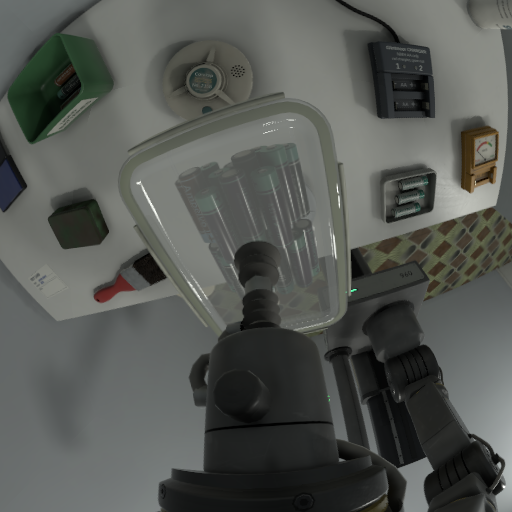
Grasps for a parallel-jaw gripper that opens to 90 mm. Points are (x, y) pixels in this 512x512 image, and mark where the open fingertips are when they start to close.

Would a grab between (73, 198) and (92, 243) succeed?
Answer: Yes

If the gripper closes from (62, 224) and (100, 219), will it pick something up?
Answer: No

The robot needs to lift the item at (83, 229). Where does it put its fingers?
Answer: [[88, 193], [106, 242]]

